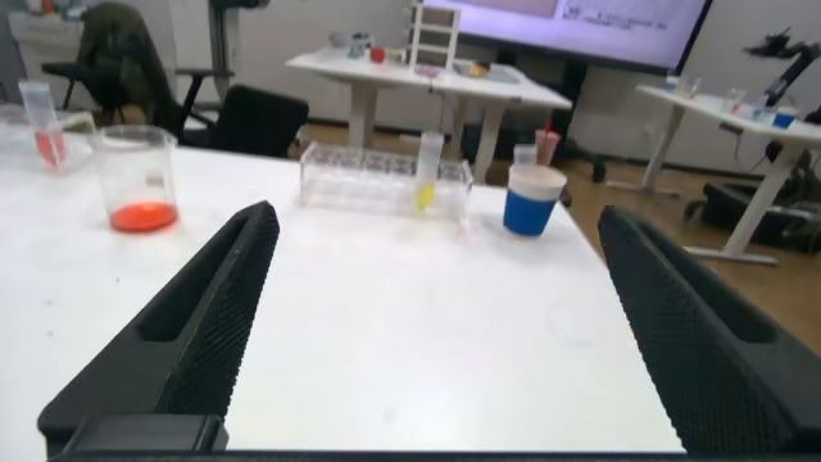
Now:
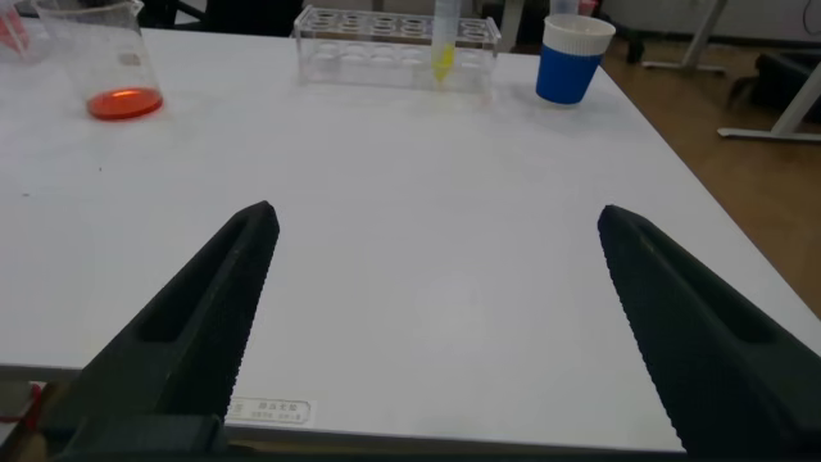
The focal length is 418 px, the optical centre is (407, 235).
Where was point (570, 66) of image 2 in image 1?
[530, 207]
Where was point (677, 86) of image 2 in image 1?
[638, 205]
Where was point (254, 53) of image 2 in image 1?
[261, 174]
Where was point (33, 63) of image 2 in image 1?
[65, 175]
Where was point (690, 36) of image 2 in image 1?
[646, 162]
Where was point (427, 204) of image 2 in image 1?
[405, 326]
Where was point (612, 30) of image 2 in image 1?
[563, 181]
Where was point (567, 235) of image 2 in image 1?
[525, 359]
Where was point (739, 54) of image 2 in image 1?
[689, 179]
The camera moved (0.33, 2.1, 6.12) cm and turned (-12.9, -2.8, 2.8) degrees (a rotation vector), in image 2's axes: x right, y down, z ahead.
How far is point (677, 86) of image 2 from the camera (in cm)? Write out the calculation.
In image 1: (638, 205)
Lens distortion: small
With the camera's turn undone = (638, 205) rotated by (12.9, 2.8, -2.8) degrees = (673, 92)
Shift in y = 92 - 86 = 6 px, too small to triangulate
Depth: about 248.5 cm
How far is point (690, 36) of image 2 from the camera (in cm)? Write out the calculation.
In image 1: (646, 162)
Lens distortion: small
With the camera's turn undone = (646, 162) rotated by (12.9, 2.8, -2.8) degrees = (686, 41)
Shift in y = 41 - 36 = 5 px, too small to triangulate
Depth: about 320.5 cm
